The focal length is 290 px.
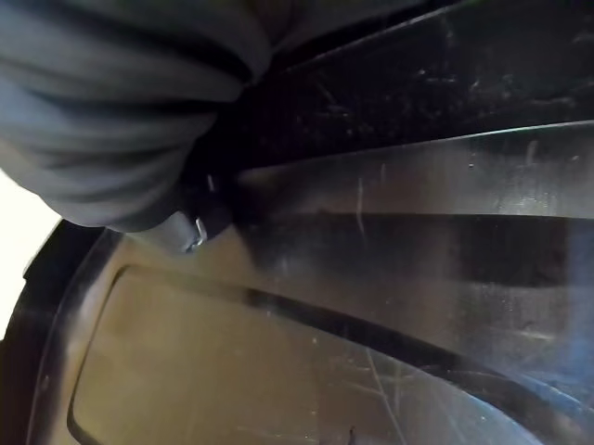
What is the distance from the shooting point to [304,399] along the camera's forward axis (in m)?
0.096

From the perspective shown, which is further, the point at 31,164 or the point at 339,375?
the point at 339,375

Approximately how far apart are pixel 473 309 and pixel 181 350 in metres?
0.098

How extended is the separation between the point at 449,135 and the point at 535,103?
0.019m

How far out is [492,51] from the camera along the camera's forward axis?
0.065 metres

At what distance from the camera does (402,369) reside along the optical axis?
2.96 inches

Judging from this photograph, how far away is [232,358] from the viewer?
0.101 m

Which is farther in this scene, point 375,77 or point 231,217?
point 231,217

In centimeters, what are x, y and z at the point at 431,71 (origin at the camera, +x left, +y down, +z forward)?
(-3.6, -4.0, 7.2)

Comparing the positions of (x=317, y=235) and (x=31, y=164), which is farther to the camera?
(x=317, y=235)

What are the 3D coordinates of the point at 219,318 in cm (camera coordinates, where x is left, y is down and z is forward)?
(2.3, 3.0, 10.8)

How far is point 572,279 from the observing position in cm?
6.1

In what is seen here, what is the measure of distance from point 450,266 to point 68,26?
0.089 metres

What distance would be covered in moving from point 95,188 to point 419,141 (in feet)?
0.289

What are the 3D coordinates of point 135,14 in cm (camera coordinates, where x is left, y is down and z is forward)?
(2.3, -3.5, 4.6)

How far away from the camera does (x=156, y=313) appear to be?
121mm

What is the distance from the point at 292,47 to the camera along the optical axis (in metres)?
0.073

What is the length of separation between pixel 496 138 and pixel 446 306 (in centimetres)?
4.6

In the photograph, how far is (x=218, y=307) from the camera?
4.31 inches

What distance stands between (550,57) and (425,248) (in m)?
0.049

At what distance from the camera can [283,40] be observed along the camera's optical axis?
0.068 m
